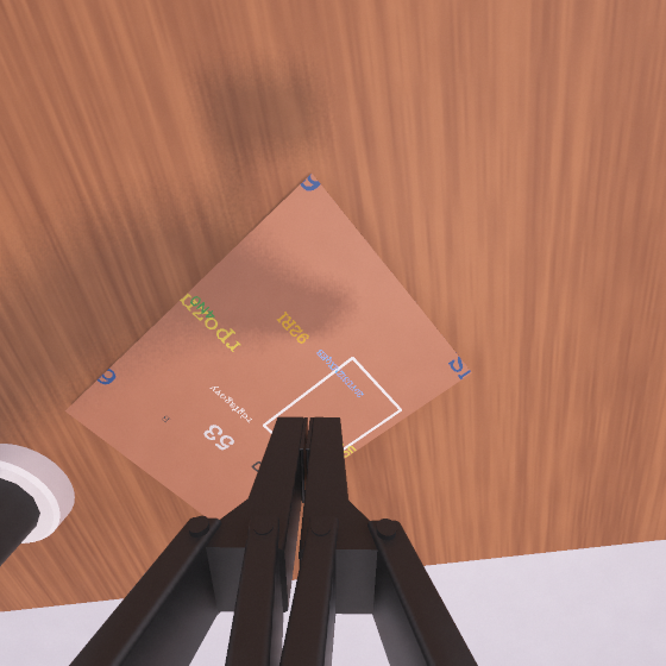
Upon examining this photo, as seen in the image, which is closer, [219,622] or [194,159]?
[194,159]

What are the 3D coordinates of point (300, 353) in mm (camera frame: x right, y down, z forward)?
(-22, 14, 238)

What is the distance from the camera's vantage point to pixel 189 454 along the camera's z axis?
270 mm

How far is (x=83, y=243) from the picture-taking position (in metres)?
0.22

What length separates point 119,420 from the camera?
25.9cm

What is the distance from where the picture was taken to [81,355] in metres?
0.25

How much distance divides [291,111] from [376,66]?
0.05 meters

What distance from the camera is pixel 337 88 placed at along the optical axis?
0.19 meters

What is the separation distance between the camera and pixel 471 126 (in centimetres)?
19.6

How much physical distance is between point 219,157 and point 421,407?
0.21 m

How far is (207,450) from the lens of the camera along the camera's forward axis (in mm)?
268

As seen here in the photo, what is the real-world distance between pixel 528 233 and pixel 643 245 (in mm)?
74

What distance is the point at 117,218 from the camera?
0.709 ft

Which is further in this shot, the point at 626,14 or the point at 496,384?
the point at 496,384

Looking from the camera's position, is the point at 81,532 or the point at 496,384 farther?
the point at 81,532

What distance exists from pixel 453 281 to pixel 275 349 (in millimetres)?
126

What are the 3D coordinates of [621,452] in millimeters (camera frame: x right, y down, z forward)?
(229, 95, 278)
